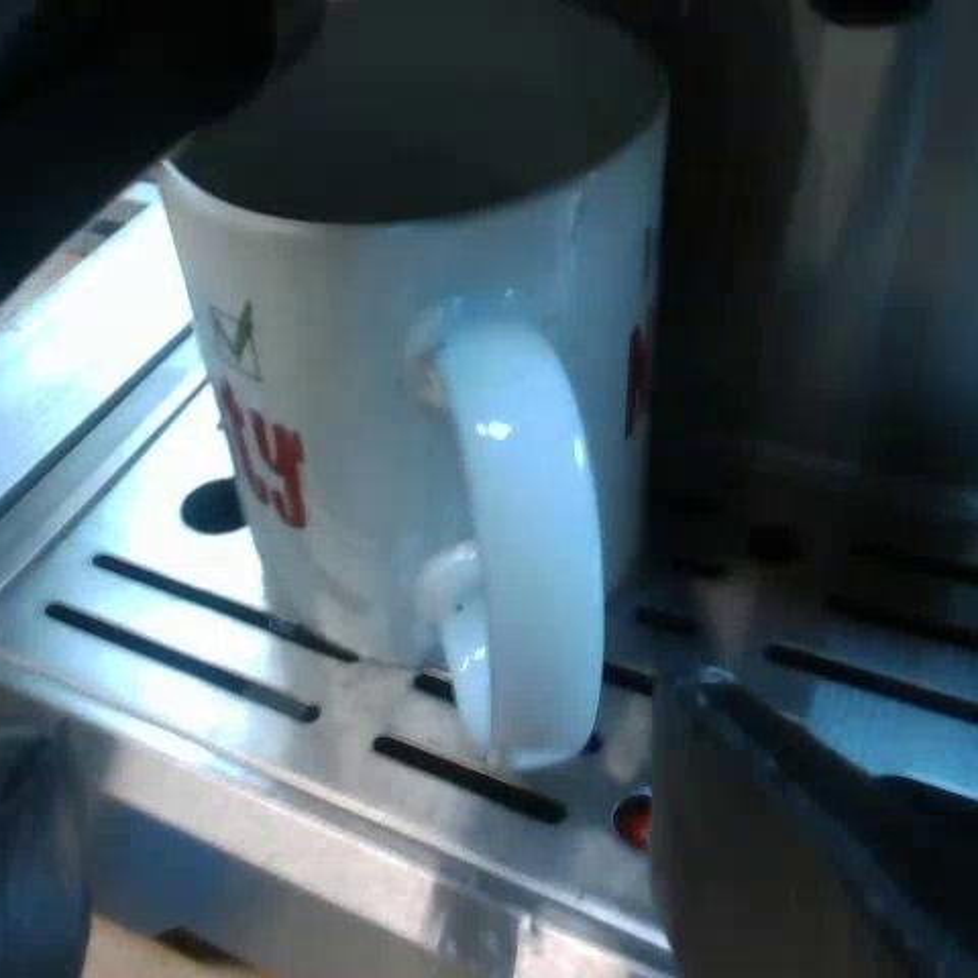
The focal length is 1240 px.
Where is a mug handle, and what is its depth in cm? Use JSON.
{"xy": [510, 600], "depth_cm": 16.0}
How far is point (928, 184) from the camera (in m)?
0.21
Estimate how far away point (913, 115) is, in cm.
20.1
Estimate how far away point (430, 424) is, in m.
0.19
